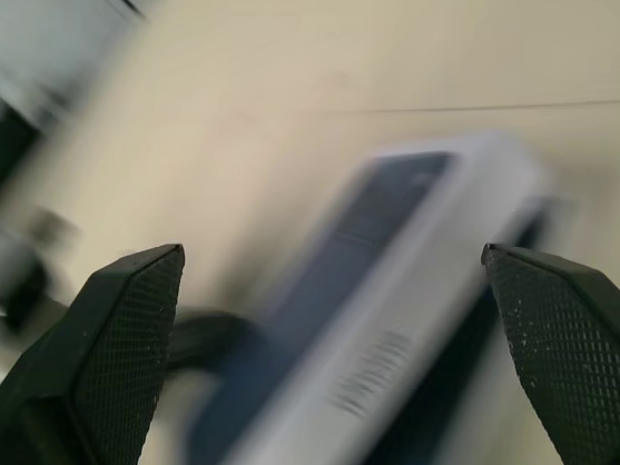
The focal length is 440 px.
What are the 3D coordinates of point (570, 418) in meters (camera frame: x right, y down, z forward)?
(0.043, 0.031, 0.073)

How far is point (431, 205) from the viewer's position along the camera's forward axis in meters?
0.146

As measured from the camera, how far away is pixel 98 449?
0.060 meters

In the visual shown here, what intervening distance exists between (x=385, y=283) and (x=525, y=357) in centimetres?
5.3

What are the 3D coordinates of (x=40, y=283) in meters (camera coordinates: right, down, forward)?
(-0.143, 0.027, 0.227)

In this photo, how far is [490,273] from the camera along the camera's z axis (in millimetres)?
103

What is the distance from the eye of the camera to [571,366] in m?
0.072

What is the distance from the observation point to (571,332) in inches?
2.86

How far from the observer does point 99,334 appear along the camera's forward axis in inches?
2.43

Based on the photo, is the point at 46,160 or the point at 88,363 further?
the point at 46,160

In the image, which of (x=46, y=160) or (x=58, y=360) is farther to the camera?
(x=46, y=160)

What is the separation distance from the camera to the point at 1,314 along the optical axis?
0.210m

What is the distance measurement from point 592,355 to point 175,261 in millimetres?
78

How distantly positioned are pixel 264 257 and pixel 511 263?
0.617 ft

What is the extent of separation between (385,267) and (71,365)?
0.101 metres

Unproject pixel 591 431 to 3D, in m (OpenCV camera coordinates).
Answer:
(0.043, 0.030, 0.068)

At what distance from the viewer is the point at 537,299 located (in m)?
0.083

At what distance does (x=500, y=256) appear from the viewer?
97 mm
